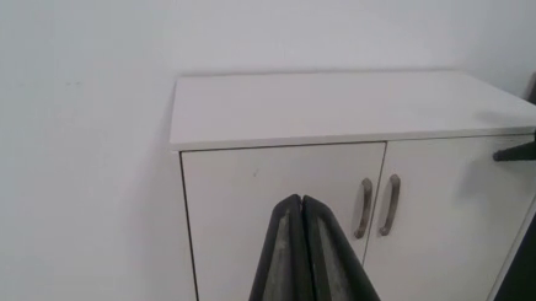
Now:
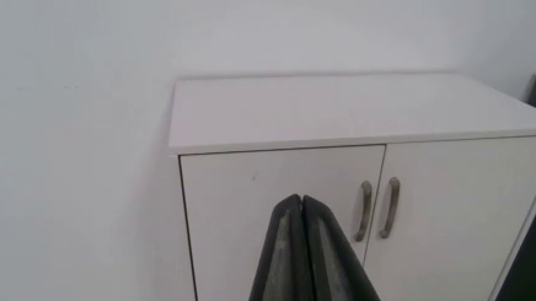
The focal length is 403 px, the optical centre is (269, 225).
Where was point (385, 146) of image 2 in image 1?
[386, 144]
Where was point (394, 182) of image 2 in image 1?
[394, 179]
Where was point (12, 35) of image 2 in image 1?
[14, 31]
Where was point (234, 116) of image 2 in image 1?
[235, 113]
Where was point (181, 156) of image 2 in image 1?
[182, 153]
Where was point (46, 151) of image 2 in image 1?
[47, 148]
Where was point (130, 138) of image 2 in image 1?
[131, 135]
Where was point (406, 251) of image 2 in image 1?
[406, 248]
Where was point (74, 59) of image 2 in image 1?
[75, 56]
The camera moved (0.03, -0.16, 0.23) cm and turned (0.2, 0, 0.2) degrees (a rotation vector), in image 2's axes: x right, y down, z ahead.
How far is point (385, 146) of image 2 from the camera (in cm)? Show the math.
In image 1: (386, 144)
Lens distortion: small
Corrected for the turn = (386, 144) rotated by (-0.2, 0, -0.2) degrees = (386, 145)
Shift in x = 386 - 385 = 1 px, too small to triangulate
Depth by eye: about 50.8 cm
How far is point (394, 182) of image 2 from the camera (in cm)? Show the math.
In image 1: (394, 179)
Lens distortion: small
Corrected for the turn = (394, 179) rotated by (-0.2, 0, -0.2) degrees = (394, 180)
Shift in y = 180 - 182 = -2 px, too small to triangulate
Depth by eye: about 53.8 cm
